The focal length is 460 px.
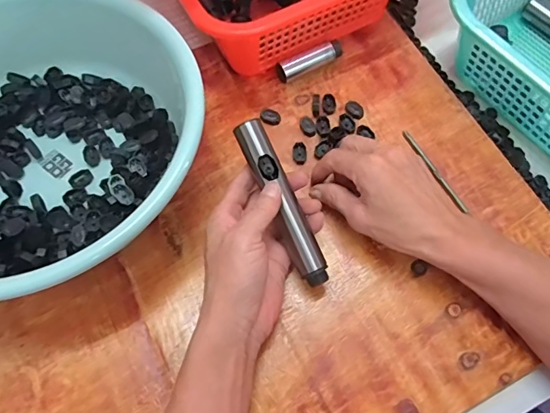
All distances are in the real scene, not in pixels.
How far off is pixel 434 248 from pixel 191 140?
21.8cm

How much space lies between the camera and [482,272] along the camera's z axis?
0.367m

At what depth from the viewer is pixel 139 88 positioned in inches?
19.14

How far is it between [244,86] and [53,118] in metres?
0.199

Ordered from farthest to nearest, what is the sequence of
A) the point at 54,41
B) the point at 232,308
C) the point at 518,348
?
1. the point at 54,41
2. the point at 518,348
3. the point at 232,308

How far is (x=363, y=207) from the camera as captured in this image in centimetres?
38.9

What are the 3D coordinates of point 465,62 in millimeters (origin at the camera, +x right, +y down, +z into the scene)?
(208, -157, 494)

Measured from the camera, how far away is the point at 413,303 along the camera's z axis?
1.330 feet

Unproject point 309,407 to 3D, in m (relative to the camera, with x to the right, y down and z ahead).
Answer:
(0.029, 0.165, 0.372)

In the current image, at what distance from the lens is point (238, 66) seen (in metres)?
0.492

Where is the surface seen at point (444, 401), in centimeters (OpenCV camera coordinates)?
(14.2, 16.2, 37.1)

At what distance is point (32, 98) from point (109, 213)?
0.172m

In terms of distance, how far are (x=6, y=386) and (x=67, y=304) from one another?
2.99 inches

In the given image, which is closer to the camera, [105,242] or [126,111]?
[105,242]

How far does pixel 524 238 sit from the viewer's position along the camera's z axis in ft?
1.409

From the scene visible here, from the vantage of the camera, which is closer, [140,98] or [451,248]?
[451,248]

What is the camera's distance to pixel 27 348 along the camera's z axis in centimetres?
39.4

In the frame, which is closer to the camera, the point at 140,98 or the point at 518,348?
the point at 518,348

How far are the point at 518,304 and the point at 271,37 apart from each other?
33.4cm

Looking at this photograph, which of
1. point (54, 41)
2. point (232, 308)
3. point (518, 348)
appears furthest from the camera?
point (54, 41)

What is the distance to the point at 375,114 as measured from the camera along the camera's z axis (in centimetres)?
49.0

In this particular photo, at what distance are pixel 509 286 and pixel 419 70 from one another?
269 millimetres

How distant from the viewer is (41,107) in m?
0.490
